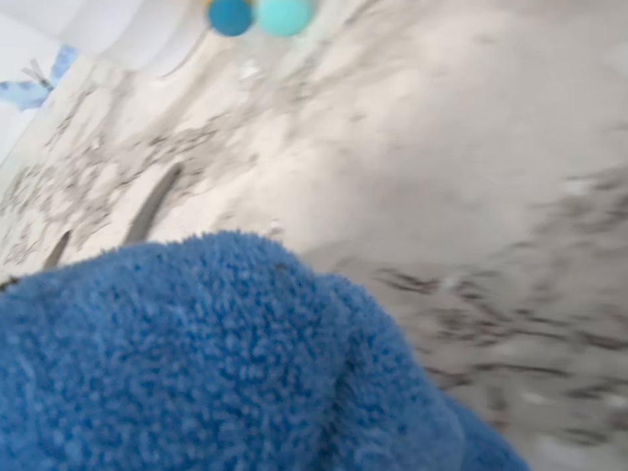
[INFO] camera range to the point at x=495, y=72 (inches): 6.1
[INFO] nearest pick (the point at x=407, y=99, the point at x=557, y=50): point at x=557, y=50
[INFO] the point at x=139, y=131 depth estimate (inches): 12.0
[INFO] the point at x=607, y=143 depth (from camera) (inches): 5.1
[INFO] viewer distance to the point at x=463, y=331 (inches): 5.2
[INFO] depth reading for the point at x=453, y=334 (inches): 5.3
